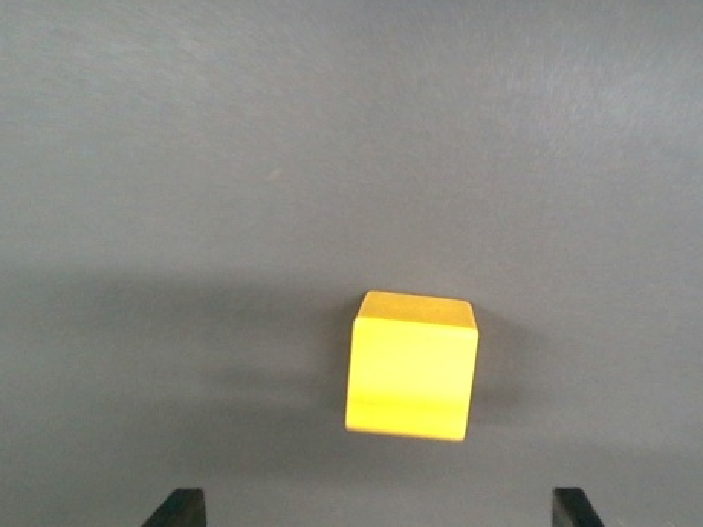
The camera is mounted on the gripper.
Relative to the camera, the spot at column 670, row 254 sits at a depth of 265 mm.
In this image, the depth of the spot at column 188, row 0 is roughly 272 mm.
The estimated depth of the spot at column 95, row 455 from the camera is 309 mm.
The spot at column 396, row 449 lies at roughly 293 mm from the camera.
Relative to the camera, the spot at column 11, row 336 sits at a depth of 304 mm.
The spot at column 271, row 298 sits 288 mm from the camera.
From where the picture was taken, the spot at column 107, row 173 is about 287 mm away.
